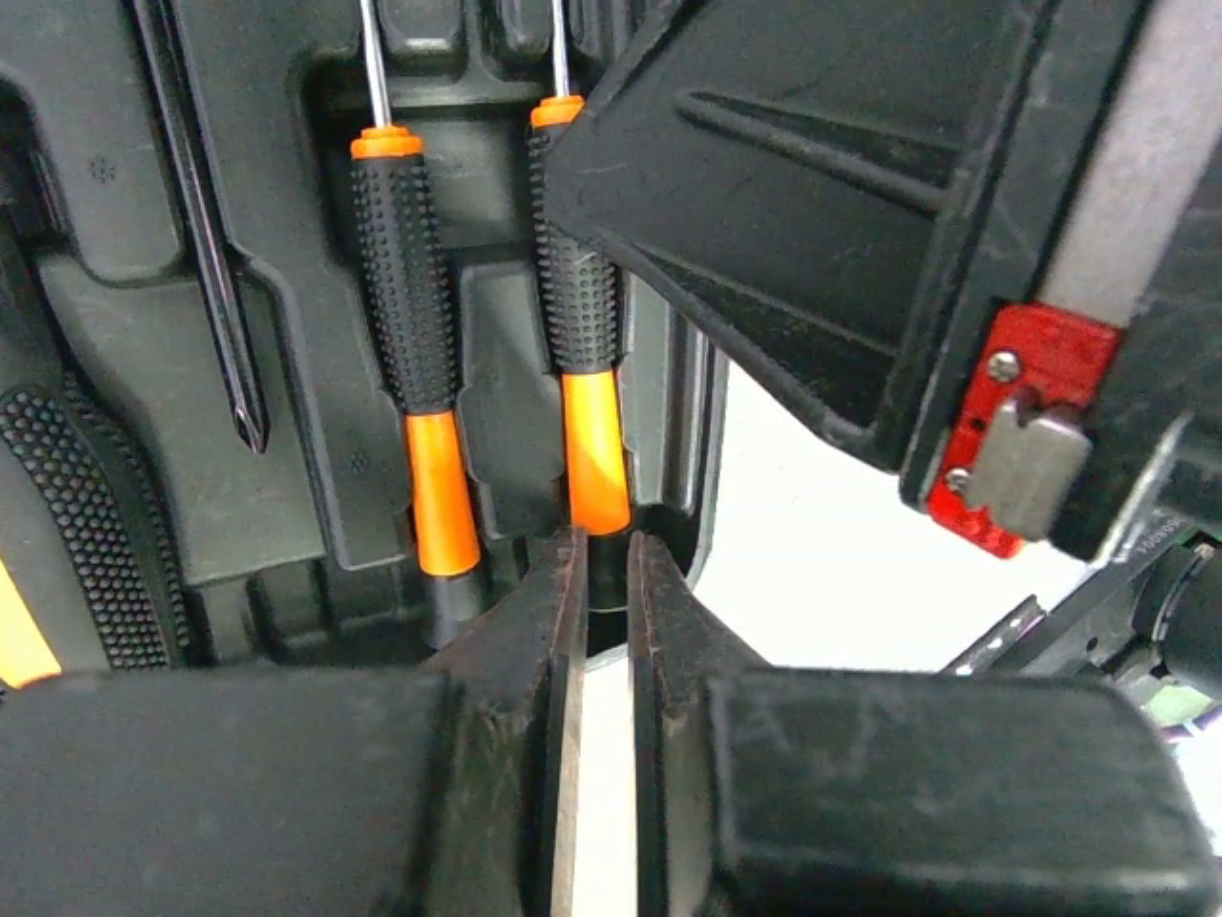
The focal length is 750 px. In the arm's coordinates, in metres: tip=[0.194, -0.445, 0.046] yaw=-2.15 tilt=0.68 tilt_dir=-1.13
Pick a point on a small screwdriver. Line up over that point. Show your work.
Small screwdriver: at (579, 295)
Going straight down, the gripper lands at: (600, 546)
Offset right in the picture ≈ -0.008 m
Offset up in the picture ≈ 0.050 m
Picture right, in the arm's axes = (cos(yaw), sin(yaw)) = (cos(-2.15), sin(-2.15)) = (-0.547, -0.837)
Picture up, in the arm's axes = (-sin(yaw), cos(yaw)) = (0.837, -0.547)
Move = offset right × picture right + offset up × picture up = -0.008 × (-0.547, -0.837) + 0.050 × (0.837, -0.547) = (0.046, -0.021) m
Target = tip + move = (0.194, -0.445) + (0.046, -0.021) = (0.240, -0.466) m
Distance to move = √(0.046² + (-0.021)²) = 0.051 m
Lined up before the move (within 0.02 m)? 0.051 ≥ 0.02, so no
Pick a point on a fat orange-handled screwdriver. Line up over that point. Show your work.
Fat orange-handled screwdriver: at (392, 195)
Going straight down, the gripper lands at: (600, 546)
Offset right in the picture ≈ -0.036 m
Offset up in the picture ≈ 0.065 m
Picture right, in the arm's axes = (cos(yaw), sin(yaw)) = (cos(-2.15), sin(-2.15)) = (-0.547, -0.837)
Picture up, in the arm's axes = (-sin(yaw), cos(yaw)) = (0.837, -0.547)
Move = offset right × picture right + offset up × picture up = -0.036 × (-0.547, -0.837) + 0.065 × (0.837, -0.547) = (0.074, -0.005) m
Target = tip + move = (0.194, -0.445) + (0.074, -0.005) = (0.268, -0.450) m
Distance to move = √(0.074² + (-0.005)²) = 0.074 m
Lined up before the move (within 0.02 m)? 0.074 ≥ 0.02, so no
